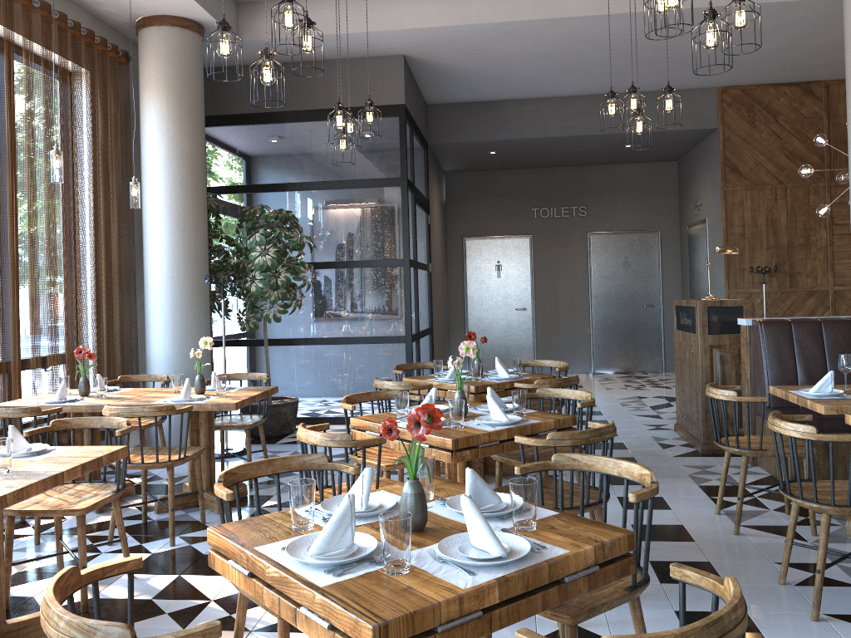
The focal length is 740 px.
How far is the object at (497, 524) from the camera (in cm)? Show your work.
Edges: (411, 562), (567, 551)
True size ≈ 38.8 cm
Size in pixels = √((567 - 411)² + (562 - 551)²) = 156 px
Distance from the camera = focal length × true size / size in pixels = 740 × 38.8 / 156 = 184.1 cm
